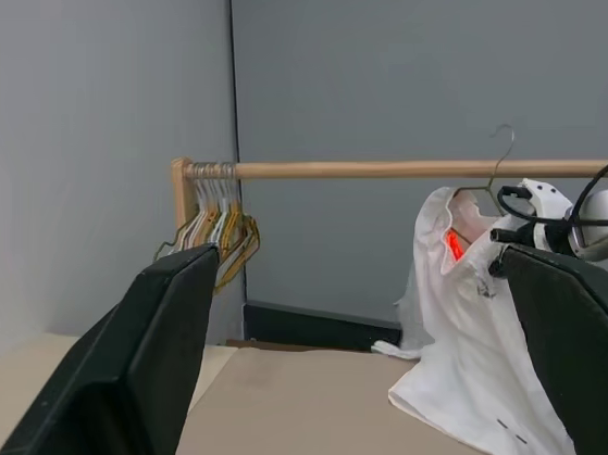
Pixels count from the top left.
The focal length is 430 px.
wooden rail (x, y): [406, 169]
